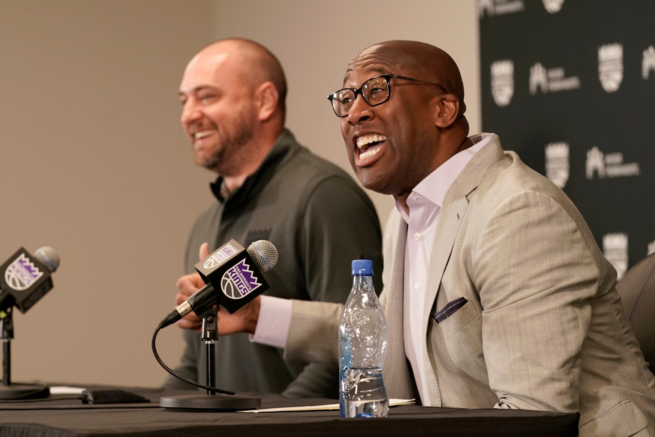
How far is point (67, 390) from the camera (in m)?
6.048
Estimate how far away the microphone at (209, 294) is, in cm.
541.8
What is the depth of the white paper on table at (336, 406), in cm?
538.2
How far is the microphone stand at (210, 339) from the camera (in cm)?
538.9
